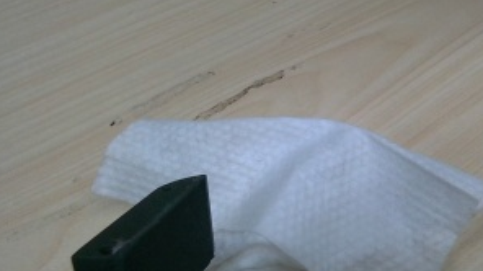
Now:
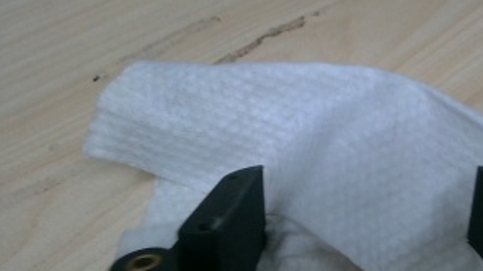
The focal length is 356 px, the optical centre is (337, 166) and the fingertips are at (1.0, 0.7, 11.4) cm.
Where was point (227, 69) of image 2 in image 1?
[210, 123]
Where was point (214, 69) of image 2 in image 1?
[200, 124]
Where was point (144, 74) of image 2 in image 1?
[144, 129]
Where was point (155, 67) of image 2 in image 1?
[154, 124]
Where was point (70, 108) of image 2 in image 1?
[91, 148]
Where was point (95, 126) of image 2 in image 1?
[103, 170]
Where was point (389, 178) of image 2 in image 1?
[339, 204]
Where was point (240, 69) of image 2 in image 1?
[221, 123]
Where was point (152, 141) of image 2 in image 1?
[147, 181]
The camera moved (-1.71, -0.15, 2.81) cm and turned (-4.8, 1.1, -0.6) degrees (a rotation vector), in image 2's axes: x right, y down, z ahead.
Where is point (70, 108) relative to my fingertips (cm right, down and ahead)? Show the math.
In image 1: (91, 148)
Lens distortion: small
Without the rotation = (91, 148) rotated by (4.8, -1.1, 0.6) degrees = (79, 115)
Shift in x = 79 − 70 = 9 px, too small to triangulate
Depth by eye ≈ 13.6 cm
Right of the camera = (x − centre x) × depth ÷ focal length = (70 − 337) × 13.6 ÷ 356 = -10.2 cm
Down from the camera = (y − centre y) × depth ÷ focal length = (108 − 166) × 13.6 ÷ 356 = -2.2 cm
Offset = (right, down, depth) − fingertips = (-10.2, -2.2, 13.6) − (1.0, 0.7, 11.4) = (-11.2, -2.9, 2.2) cm
Would the fingertips close on that exact spot? no
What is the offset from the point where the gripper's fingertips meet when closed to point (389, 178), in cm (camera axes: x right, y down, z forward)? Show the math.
In image 1: (339, 204)
Lens distortion: small
Without the rotation = (339, 204) rotated by (4.8, -1.1, 0.6) degrees = (332, 174)
Shift in x = 332 − 389 = -57 px
Pixels from centre = 332 − 337 = -5 px
Depth = (focal length × move right − pixels from centre × move ahead) ÷ shift = (356 × (-1.71) − (-5) × 2.81) ÷ (-57) = (-608.76 − (-14.05)) ÷ (-57) = -594.71 ÷ (-57) = 10.4 cm
Right of the camera = (x − centre x) × depth ÷ focal length = (389 − 337) × 10.4 ÷ 356 = 1.5 cm
Down from the camera = (y − centre y) × depth ÷ focal length = (178 − 166) × 10.4 ÷ 356 = 0.4 cm
Offset = (right, down, depth) − fingertips = (1.5, 0.4, 10.4) − (1.0, 0.7, 11.4) = (0.5, -0.3, -1.0) cm
Would the fingertips close on that exact spot? yes
